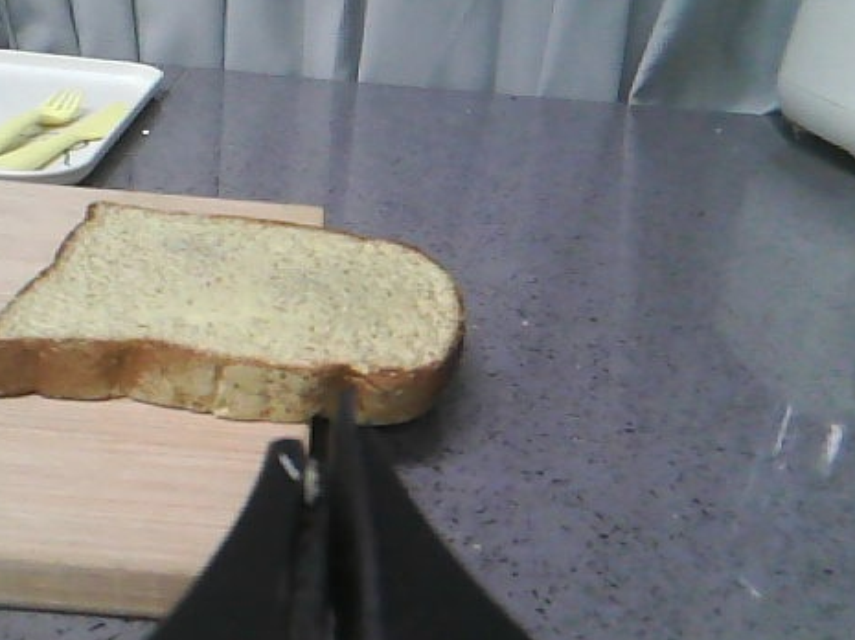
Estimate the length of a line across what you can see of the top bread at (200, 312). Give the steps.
Actual size ≈ 13.9 cm
Endpoints: (17, 295), (460, 338)
Apparent size = √((460 - 17)² + (338 - 295)²) = 445 px
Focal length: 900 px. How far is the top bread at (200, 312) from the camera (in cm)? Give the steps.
Depth = focal length × actual size / apparent size = 900 × 13.9 / 445 = 28.1 cm
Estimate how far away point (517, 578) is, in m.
0.23
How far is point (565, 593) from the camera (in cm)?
23.1
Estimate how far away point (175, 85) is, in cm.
69.6
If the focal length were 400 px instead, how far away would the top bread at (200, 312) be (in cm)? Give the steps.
Depth = focal length × actual size / apparent size = 400 × 13.9 / 445 = 12.5 cm
